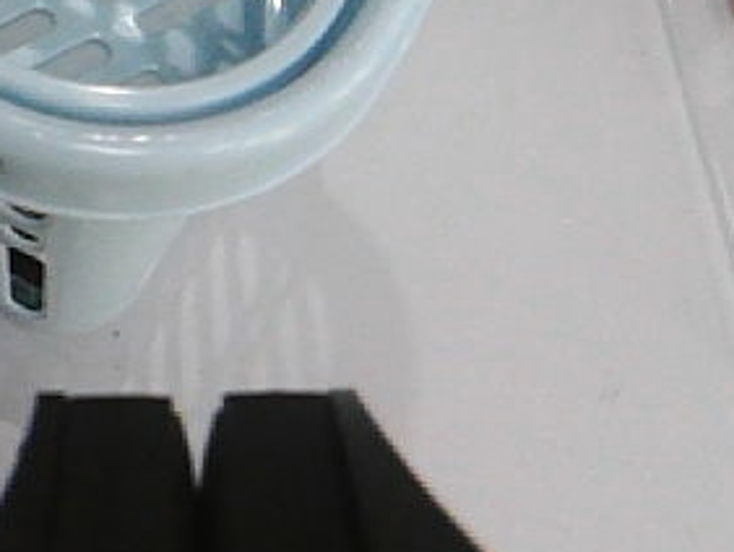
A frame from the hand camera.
Of pixel (1, 420) and pixel (607, 266), the lower depth value goes to pixel (1, 420).
The straight-line distance between pixel (1, 420) and pixel (586, 9) is 26.4 centimetres.
Pixel (586, 9) is at a depth of 48.9 centimetres.
Along the camera's viewing axis, pixel (501, 1) is 47.9 centimetres out.
